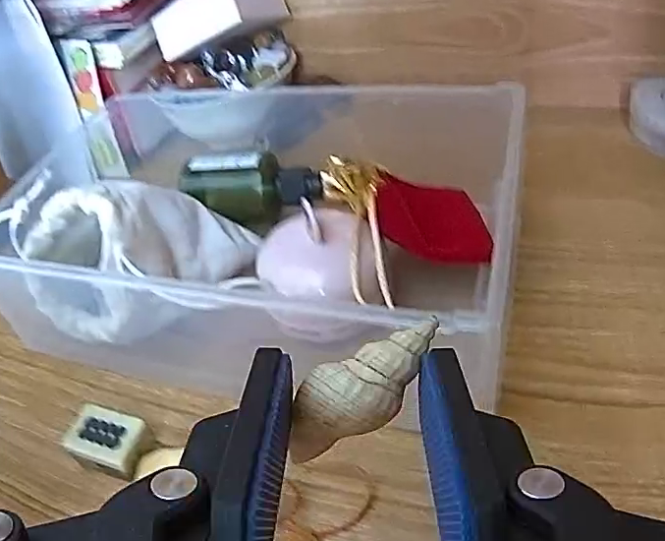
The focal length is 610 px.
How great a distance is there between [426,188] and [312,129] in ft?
0.255

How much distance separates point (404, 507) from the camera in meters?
0.218

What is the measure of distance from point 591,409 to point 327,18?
334mm

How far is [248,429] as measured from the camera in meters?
0.094

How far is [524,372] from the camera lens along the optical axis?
10.02 inches

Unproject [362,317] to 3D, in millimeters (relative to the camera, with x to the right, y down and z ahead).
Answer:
(10, 15, 192)

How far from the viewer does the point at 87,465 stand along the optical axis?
0.247 metres

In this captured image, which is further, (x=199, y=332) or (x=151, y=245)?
(x=151, y=245)

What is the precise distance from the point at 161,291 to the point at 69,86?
0.816 ft

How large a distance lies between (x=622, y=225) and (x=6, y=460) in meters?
0.346

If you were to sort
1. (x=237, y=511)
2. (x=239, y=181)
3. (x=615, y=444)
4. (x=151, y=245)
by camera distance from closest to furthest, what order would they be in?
(x=237, y=511) < (x=615, y=444) < (x=151, y=245) < (x=239, y=181)

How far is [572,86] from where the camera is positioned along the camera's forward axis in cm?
40.0

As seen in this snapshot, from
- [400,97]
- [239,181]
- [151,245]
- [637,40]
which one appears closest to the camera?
[151,245]

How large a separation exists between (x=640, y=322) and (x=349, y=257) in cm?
14.2

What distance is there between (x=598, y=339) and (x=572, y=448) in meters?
0.060

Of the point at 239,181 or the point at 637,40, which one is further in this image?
the point at 637,40

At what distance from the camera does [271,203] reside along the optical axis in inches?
13.23

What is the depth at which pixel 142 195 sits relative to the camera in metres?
0.275

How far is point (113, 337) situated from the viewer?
0.867ft

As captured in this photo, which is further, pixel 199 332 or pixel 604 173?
pixel 604 173

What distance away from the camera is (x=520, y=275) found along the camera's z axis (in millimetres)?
299

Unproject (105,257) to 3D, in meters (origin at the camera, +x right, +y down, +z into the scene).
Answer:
(-0.099, -0.005, 0.253)

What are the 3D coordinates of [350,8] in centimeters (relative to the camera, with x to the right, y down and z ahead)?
(1.2, -19.2, 41.7)
